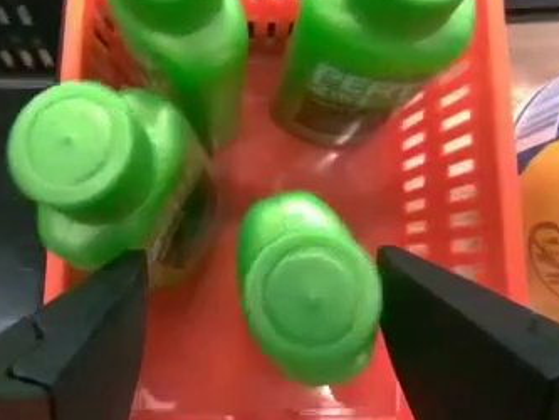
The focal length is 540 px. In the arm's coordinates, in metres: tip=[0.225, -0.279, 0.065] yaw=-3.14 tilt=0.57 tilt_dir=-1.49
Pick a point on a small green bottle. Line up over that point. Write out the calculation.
Small green bottle: at (306, 267)
Where the gripper would land: (270, 264)
Gap right in the image ≈ 0.004 m
Gap up in the image ≈ -0.002 m
Image right, in the arm's axes = (cos(yaw), sin(yaw)) = (cos(-3.14), sin(-3.14)) = (-1.000, -0.002)
Image up, in the arm's axes = (-sin(yaw), cos(yaw)) = (0.002, -1.000)
Move = gap right × image right + gap up × image up = 0.004 × (-1.000, -0.002) + (-0.002) × (0.002, -1.000) = (-0.004, 0.002) m
Goal = tip + move = (0.225, -0.279) + (-0.004, 0.002) = (0.221, -0.277) m
Distance to move = √((-0.004)² + 0.002²) = 0.004 m
Lined up before moving (within 0.02 m)? 0.004 < 0.02, so yes
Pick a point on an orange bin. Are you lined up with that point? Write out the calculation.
Orange bin: at (418, 187)
Where the gripper would land: (270, 264)
Gap right in the image ≈ 0.049 m
Gap up in the image ≈ 0.026 m
Image right, in the arm's axes = (cos(yaw), sin(yaw)) = (cos(-3.14), sin(-3.14)) = (-1.000, -0.002)
Image up, in the arm's axes = (-sin(yaw), cos(yaw)) = (0.002, -1.000)
Move = gap right × image right + gap up × image up = 0.049 × (-1.000, -0.002) + 0.026 × (0.002, -1.000) = (-0.049, -0.026) m
Goal = tip + move = (0.225, -0.279) + (-0.049, -0.026) = (0.176, -0.305) m
Distance to move = √((-0.049)² + (-0.026)²) = 0.055 m
Lined up (within 0.02 m)? 0.055 ≥ 0.02, so no
